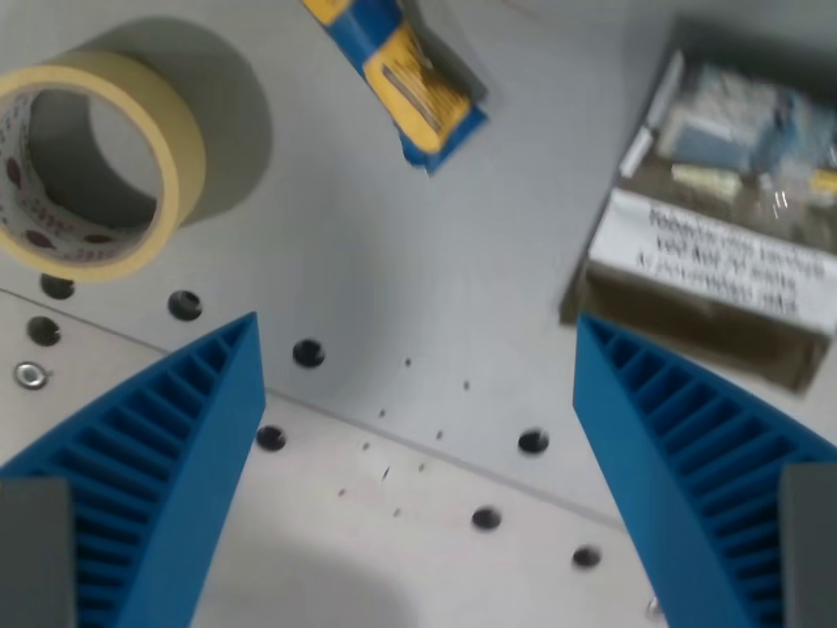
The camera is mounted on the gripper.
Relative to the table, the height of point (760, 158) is 3 centimeters.
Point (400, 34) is 3 centimeters above the table.
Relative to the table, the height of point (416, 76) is 3 centimeters.
